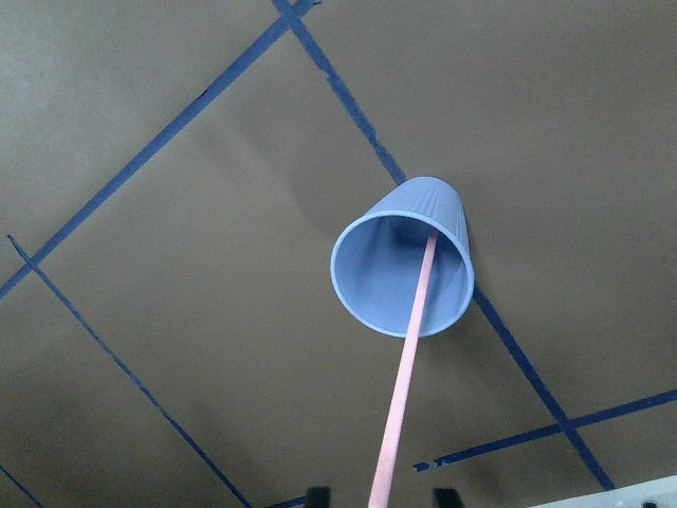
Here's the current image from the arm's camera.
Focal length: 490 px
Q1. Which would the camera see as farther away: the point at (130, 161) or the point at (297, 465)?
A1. point at (297, 465)

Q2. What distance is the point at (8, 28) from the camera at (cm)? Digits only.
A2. 40.9

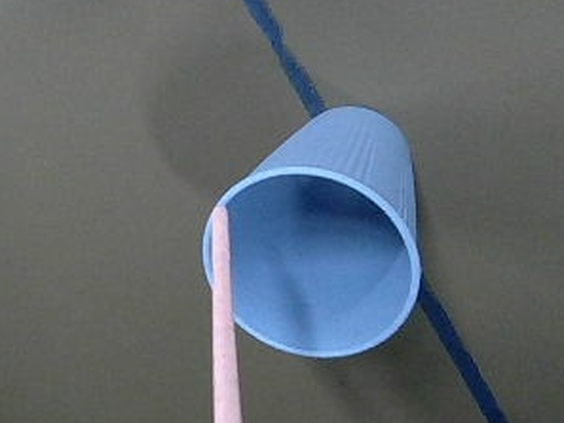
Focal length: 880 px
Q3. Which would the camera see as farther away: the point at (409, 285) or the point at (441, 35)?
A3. point at (441, 35)

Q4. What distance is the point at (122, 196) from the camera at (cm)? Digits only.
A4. 46.9

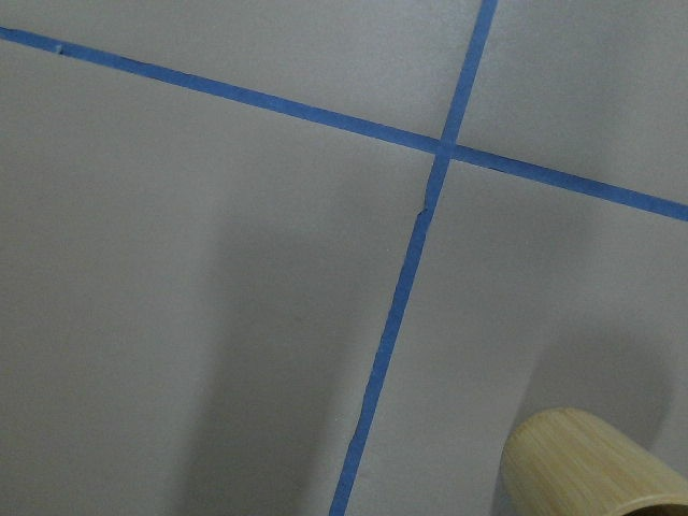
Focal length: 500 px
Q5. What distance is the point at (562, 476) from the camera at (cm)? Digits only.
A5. 23.7

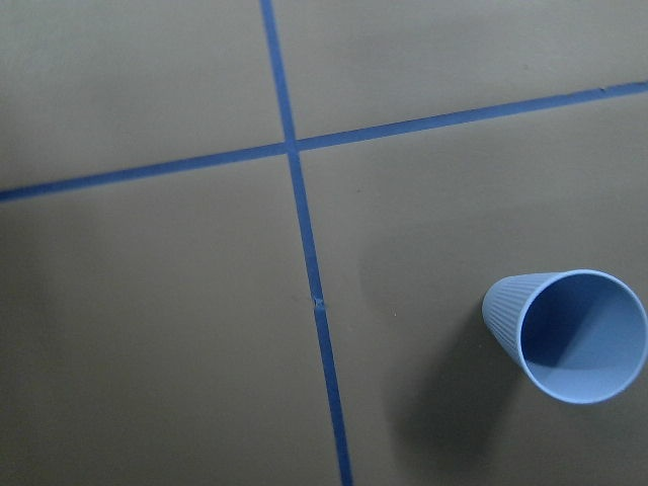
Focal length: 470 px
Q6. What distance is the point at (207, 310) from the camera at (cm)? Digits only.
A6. 34.7

